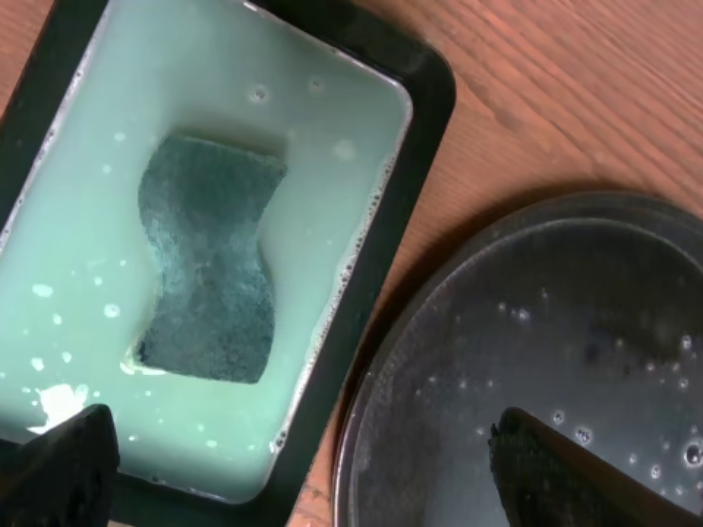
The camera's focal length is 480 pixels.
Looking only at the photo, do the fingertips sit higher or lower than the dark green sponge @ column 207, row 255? Lower.
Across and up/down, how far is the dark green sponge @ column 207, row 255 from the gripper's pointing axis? Left 4.6 centimeters, then down 2.5 centimeters.
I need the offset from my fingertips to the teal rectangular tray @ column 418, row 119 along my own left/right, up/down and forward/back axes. Right 6.5 centimeters, then up 2.7 centimeters, then forward 21.2 centimeters.
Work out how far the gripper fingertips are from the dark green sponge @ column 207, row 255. 14.6 centimeters.
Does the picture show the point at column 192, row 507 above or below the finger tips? Below.
